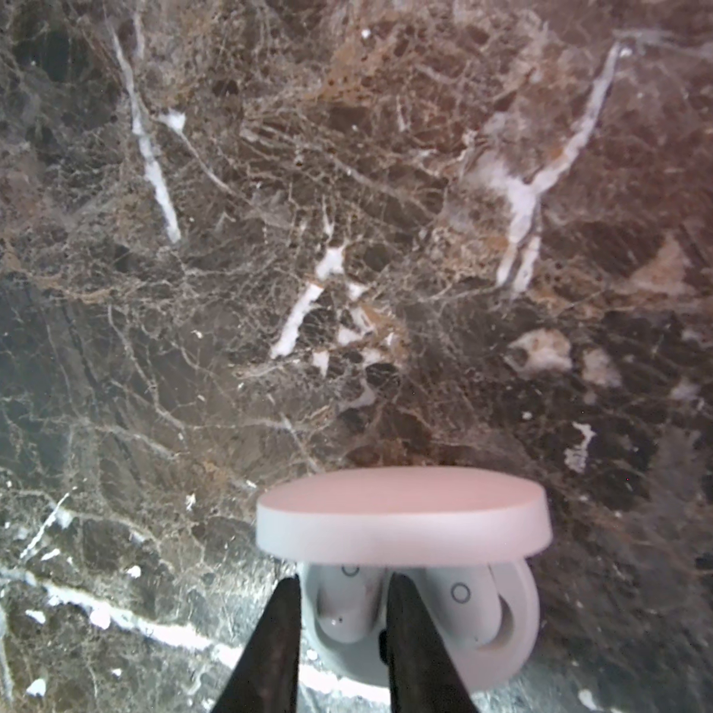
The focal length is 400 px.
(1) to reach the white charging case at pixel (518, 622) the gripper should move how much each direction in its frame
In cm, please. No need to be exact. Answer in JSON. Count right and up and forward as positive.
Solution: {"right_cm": 4, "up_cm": 0, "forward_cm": 0}
